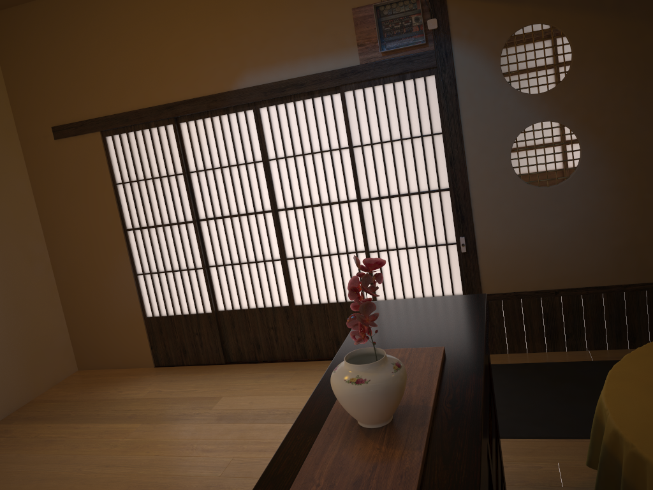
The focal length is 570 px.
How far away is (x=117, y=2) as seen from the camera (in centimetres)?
420

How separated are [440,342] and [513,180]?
2.12 m

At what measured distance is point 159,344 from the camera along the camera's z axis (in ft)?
15.6

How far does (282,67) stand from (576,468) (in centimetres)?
298

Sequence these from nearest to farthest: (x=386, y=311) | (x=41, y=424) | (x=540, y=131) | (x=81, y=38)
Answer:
(x=386, y=311) < (x=41, y=424) < (x=81, y=38) < (x=540, y=131)

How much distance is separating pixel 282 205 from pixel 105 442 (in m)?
3.33

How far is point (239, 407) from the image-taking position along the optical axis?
380 cm

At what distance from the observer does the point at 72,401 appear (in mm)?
4365

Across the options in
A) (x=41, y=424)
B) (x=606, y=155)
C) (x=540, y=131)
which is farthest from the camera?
(x=540, y=131)

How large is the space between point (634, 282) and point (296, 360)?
2455 mm

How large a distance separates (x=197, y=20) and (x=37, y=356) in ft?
9.76

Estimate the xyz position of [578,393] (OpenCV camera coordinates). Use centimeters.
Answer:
(145, 95, 325)

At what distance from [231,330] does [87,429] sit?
49.0 inches

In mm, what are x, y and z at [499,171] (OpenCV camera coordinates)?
(1132, -375, 3695)

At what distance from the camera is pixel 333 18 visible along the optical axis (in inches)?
149

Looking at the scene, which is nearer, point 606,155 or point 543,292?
point 606,155

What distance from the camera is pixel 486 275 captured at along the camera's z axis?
152 inches

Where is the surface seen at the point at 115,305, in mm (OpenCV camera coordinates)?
(-1788, 653, 4780)

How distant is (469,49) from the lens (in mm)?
3594

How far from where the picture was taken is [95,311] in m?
4.85

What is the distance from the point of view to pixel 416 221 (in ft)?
18.7

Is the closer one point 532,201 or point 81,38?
point 532,201

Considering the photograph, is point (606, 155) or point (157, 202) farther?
point (157, 202)
